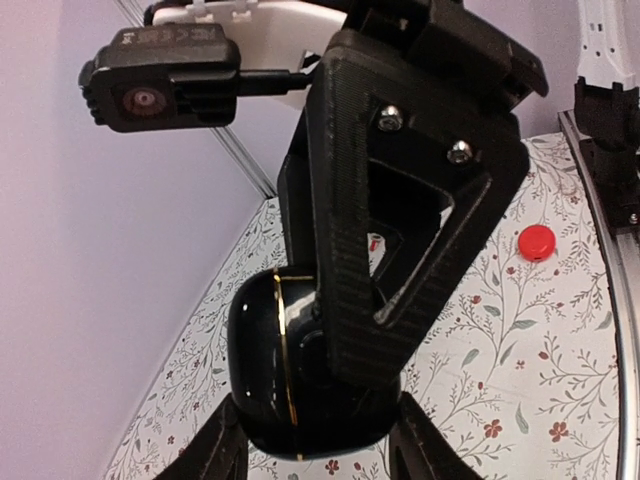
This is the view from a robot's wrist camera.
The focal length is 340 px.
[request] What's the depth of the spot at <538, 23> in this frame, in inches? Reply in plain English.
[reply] The range from the camera to the spot at <538, 23> is 15.9 inches.
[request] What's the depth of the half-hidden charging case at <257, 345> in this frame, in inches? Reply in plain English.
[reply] The range from the camera to the half-hidden charging case at <257, 345> is 3.0 inches.
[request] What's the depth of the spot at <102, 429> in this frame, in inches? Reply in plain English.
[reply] The range from the camera to the spot at <102, 429> is 19.0 inches.
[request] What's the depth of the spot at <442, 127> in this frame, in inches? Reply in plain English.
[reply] The range from the camera to the spot at <442, 127> is 3.2 inches.
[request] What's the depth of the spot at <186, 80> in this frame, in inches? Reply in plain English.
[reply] The range from the camera to the spot at <186, 80> is 3.6 inches.
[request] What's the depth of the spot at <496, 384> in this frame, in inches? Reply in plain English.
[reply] The range from the camera to the spot at <496, 384> is 11.0 inches.
